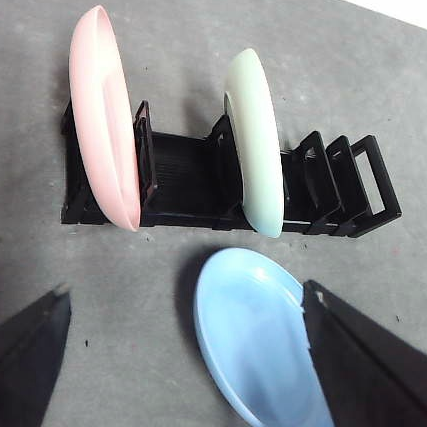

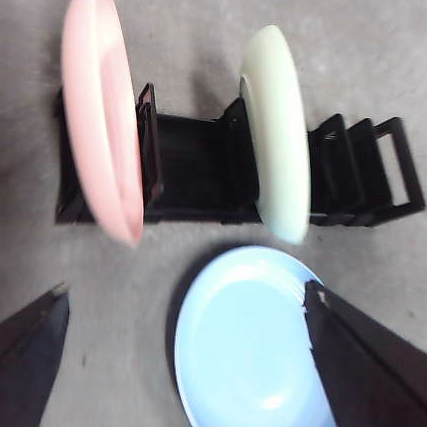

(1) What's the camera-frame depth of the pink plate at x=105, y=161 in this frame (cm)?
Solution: 26.9
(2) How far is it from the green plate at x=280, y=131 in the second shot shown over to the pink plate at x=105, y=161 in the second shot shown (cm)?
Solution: 13.5
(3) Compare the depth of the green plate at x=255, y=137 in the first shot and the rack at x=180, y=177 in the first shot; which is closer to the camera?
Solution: green plate
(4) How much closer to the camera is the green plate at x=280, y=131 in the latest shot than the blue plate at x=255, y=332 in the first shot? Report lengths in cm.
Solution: 15.5
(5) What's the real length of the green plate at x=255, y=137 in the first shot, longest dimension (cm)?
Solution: 18.0
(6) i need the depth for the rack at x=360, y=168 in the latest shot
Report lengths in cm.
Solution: 54.1
